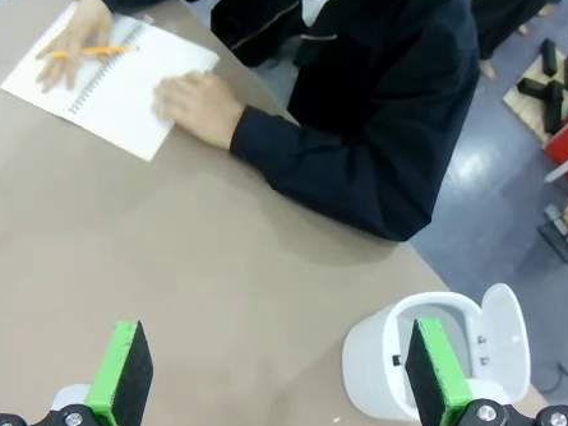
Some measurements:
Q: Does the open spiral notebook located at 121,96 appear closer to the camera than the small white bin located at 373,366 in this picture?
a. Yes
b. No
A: b.
